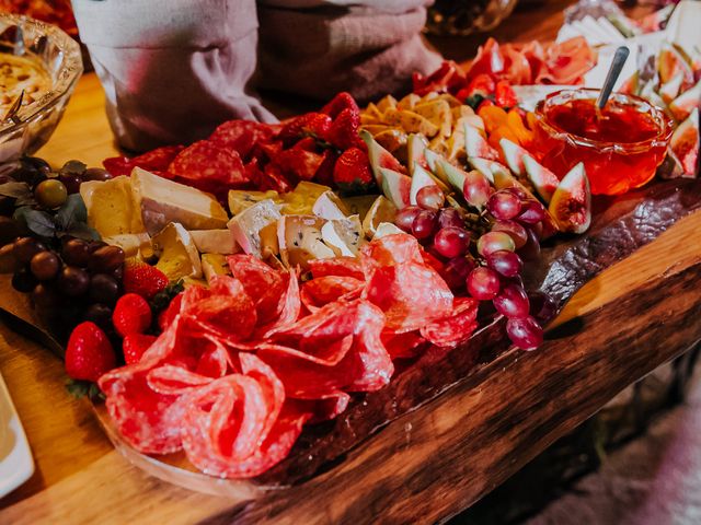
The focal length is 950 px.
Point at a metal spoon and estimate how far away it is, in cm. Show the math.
Location: (612, 76)
Edge pixels: (598, 107), (624, 46)
Size in the image = √((624 − 598)² + (107 − 46)²) = 66 px
Physical size ≈ 5.2 cm
Depth = focal length × physical size ÷ size in the image = 950 × 5.2 ÷ 66 = 74.8 cm
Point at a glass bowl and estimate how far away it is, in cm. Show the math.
Location: (598, 152)
Edge pixels: (536, 126), (666, 153)
Size in the image = √((666 − 536)² + (153 − 126)²) = 133 px
Physical size ≈ 10.6 cm
Depth = focal length × physical size ÷ size in the image = 950 × 10.6 ÷ 133 = 75.7 cm
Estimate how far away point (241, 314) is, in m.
0.607
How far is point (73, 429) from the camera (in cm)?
60.8
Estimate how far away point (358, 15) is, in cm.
89.1
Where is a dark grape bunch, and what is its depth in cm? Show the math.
Location: (485, 251)
Edge pixels: (435, 187), (542, 338)
Size in the image = √((542 − 435)² + (338 − 187)²) = 185 px
Physical size ≈ 12.9 cm
Depth = focal length × physical size ÷ size in the image = 950 × 12.9 ÷ 185 = 66.2 cm
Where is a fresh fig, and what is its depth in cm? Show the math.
Location: (572, 201)
Edge pixels: (570, 231), (577, 164)
Size in the image = √((577 − 570)² + (231 − 164)²) = 67 px
Physical size ≈ 5.1 cm
Depth = focal length × physical size ÷ size in the image = 950 × 5.1 ÷ 67 = 72.3 cm
